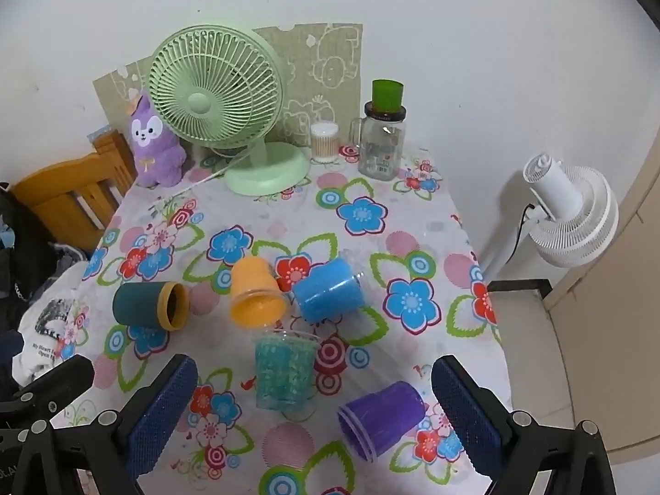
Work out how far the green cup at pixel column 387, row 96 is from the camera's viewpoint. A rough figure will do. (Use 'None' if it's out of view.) approx. 38cm
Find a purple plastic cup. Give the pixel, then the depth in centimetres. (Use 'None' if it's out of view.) column 380, row 418, 23cm
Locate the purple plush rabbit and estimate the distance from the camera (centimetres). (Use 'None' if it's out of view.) column 153, row 142, 47cm
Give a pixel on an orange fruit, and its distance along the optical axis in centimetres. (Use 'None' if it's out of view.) None
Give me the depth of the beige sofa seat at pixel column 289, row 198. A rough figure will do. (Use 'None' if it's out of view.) None
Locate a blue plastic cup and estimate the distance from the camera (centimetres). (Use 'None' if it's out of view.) column 328, row 294, 32cm
